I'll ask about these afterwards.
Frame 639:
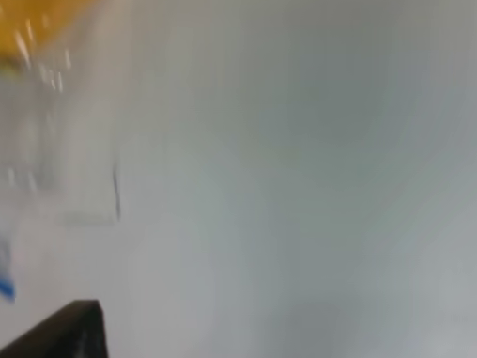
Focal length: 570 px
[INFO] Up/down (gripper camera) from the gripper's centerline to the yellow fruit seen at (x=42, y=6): up
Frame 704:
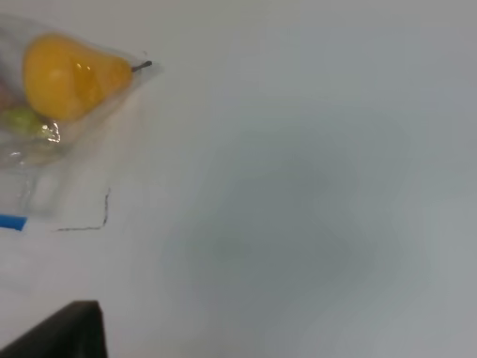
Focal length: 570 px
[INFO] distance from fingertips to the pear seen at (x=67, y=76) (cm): 43.5
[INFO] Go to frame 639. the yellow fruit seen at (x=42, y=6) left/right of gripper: left
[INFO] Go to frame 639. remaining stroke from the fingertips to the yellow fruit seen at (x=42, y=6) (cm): 22.7
